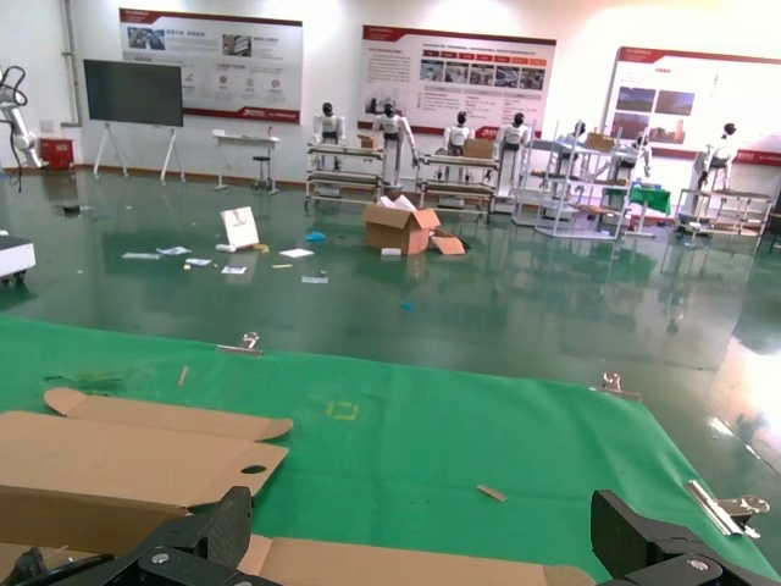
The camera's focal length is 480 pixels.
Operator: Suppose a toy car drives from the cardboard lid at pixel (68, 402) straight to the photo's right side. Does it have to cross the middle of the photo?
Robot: yes
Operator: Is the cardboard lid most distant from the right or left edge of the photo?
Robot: right
